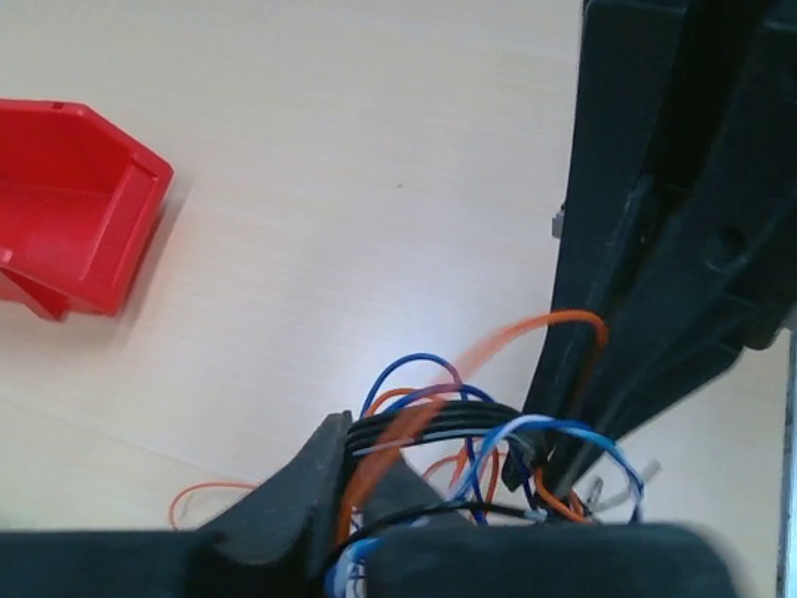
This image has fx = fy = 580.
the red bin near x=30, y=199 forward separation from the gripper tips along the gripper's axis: 28.7 cm
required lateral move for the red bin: Left
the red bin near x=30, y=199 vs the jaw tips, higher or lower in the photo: Higher
